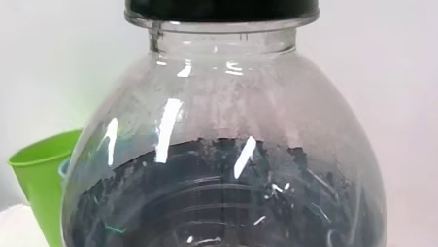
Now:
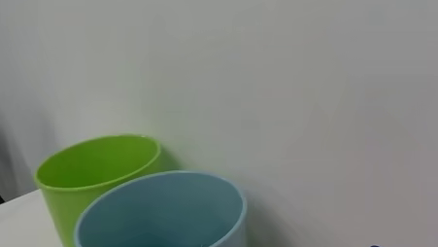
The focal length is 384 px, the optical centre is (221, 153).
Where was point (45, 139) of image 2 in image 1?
out of view
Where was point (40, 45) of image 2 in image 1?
out of view
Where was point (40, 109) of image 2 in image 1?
out of view
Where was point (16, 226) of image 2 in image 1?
out of view
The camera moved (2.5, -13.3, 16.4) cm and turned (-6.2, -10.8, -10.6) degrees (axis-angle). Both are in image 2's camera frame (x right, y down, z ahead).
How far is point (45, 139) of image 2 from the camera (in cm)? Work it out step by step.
In image 1: out of view, so can't triangulate
Depth by eye ≈ 95.9 cm
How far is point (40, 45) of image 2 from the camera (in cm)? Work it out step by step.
In image 1: out of view, so can't triangulate
Depth by eye ≈ 76.0 cm
